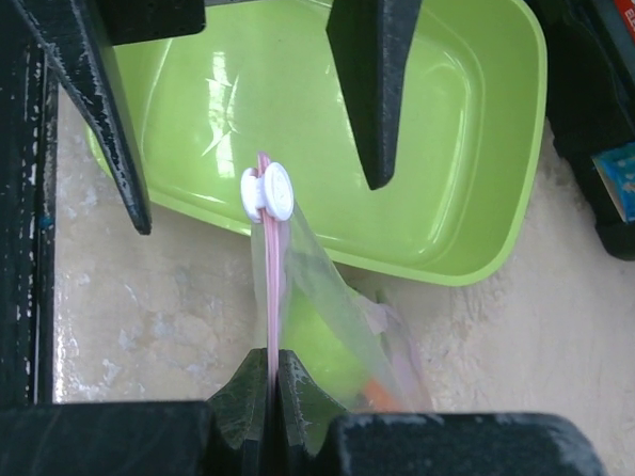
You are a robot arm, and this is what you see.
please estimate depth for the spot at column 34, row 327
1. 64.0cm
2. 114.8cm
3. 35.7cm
3. 35.7cm
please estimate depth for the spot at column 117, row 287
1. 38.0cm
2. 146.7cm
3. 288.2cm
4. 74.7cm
1. 38.0cm
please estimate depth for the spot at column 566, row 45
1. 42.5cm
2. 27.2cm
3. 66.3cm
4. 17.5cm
1. 42.5cm
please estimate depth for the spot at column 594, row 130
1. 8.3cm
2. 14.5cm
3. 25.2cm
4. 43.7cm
4. 43.7cm
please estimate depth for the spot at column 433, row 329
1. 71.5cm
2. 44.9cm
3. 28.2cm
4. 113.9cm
2. 44.9cm
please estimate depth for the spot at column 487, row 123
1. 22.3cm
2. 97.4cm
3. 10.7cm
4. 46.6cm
4. 46.6cm
